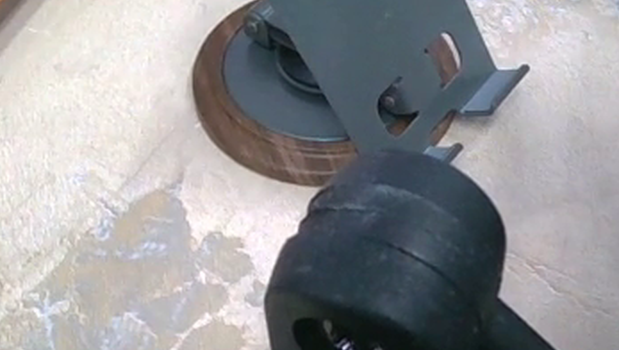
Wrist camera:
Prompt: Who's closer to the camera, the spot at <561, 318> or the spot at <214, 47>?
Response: The spot at <561, 318>.

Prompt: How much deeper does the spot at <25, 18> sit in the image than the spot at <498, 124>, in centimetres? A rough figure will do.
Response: Roughly 4 centimetres.

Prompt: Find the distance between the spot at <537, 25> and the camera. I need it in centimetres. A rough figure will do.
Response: Roughly 30 centimetres.

